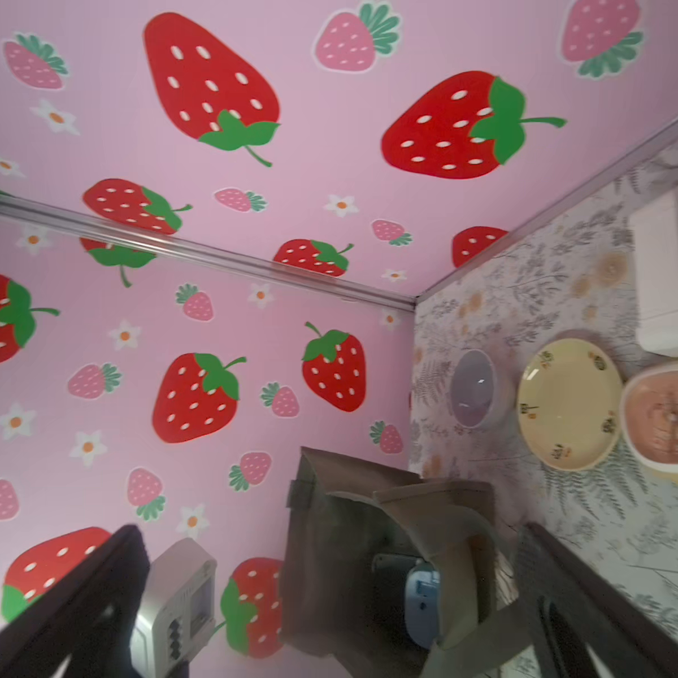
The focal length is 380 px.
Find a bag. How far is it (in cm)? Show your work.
Pixel: (334, 605)
Edge pixels: (284, 558), (495, 577)
Size in pixels = sqrt((495 - 284)**2 + (577 - 558)**2) = 212 px
Real size ~ 30.1 cm
Distance = focal length * real size / size in pixels = 380 * 30.1 / 212 = 54.0 cm
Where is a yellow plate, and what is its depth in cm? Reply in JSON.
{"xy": [572, 385], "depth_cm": 48.3}
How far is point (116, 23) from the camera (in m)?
0.422
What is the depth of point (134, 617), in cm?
9.0
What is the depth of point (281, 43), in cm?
41.9
